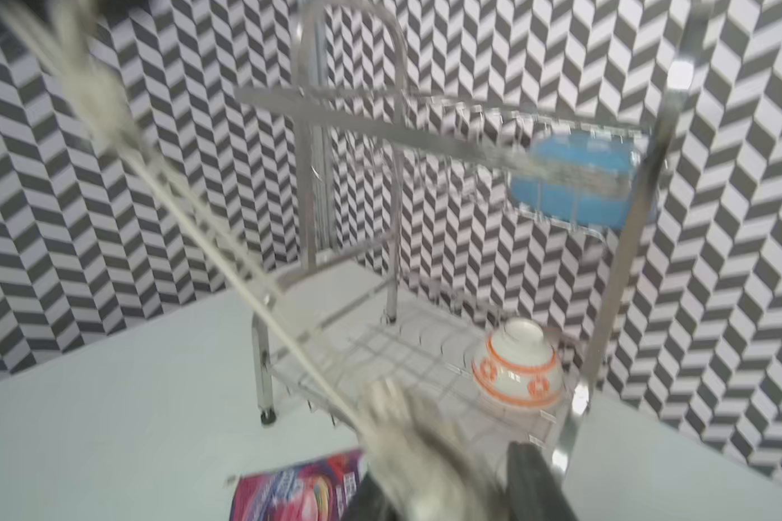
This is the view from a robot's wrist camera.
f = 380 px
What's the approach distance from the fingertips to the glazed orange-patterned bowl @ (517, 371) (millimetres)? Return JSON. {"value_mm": 255}
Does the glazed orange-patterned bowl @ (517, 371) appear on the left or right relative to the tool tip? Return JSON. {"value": "right"}
